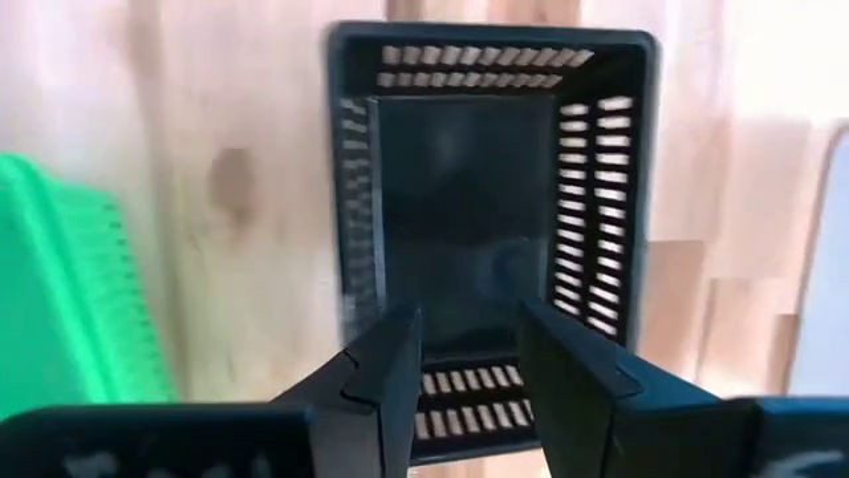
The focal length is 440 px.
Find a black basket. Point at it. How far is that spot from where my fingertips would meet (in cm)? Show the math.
Where the fingertips would meet: at (474, 315), depth ≈ 10.9 cm
Black basket: at (484, 227), depth ≈ 20.5 cm
Forward = object depth − fingertip depth = 20.5 − 10.9 = 9.6 cm
Right of the fingertips ≈ 1.4 cm
Down from the fingertips ≈ -2.5 cm
Straight-line distance = √(forward² + right² + down²) = √(9.6² + 1.4² + (-2.5)²) = 10.0 cm
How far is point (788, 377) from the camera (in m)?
0.26
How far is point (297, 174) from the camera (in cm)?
18.9
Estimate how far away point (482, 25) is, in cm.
13.5
